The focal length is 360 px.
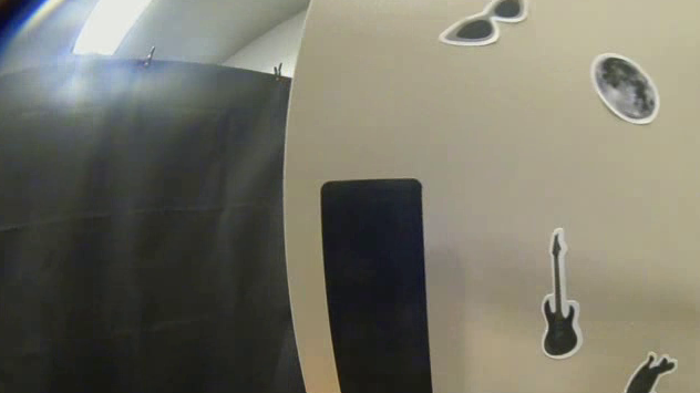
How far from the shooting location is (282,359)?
0.995 metres

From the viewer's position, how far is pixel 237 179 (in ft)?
3.521

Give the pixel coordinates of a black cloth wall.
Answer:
[115, 282]

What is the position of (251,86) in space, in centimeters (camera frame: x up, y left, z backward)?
(43.8, 35.5, -117.4)

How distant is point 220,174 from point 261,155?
15.5 cm

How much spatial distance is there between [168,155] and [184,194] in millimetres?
139

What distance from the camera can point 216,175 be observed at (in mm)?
1035

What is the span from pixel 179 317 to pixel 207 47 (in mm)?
2631

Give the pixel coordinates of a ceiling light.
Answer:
(119,16)

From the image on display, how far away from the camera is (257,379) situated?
0.932 m

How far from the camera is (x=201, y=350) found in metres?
0.869

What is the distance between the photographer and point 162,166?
93.6 cm

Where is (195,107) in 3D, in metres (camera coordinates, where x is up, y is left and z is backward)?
(0.332, 0.493, -1.030)

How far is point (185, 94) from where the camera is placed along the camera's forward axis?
1.013 metres

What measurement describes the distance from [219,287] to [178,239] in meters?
0.192

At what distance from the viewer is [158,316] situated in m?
0.832
